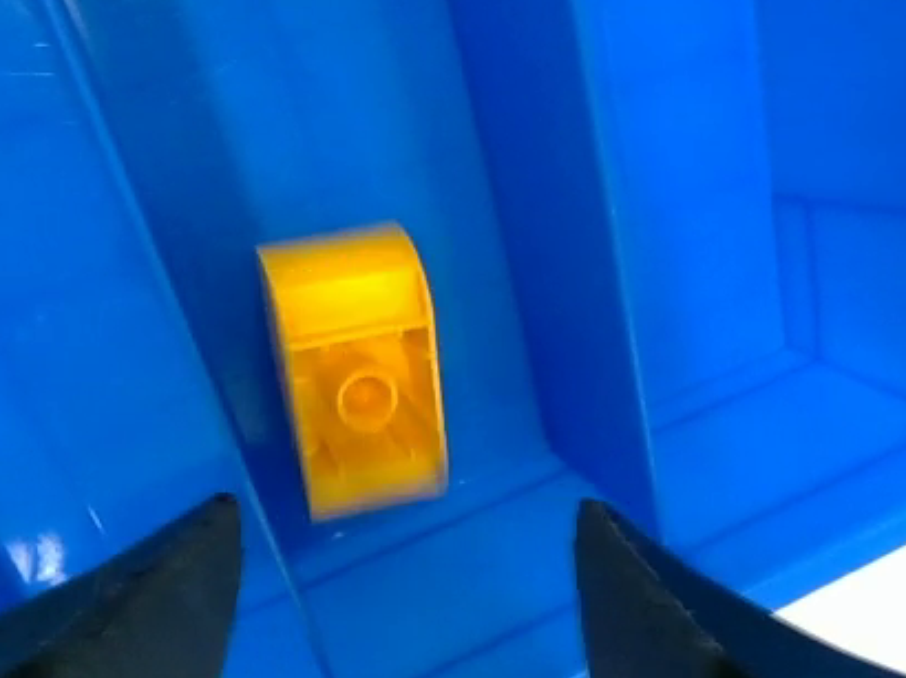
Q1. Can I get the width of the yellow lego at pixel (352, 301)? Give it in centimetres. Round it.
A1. 3 cm

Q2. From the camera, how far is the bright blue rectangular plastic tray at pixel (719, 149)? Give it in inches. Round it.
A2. 9 in

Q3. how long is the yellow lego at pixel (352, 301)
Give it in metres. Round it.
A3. 0.06 m

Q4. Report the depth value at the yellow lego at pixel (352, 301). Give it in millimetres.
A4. 180 mm

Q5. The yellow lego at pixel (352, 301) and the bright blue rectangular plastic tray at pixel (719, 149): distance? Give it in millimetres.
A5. 120 mm

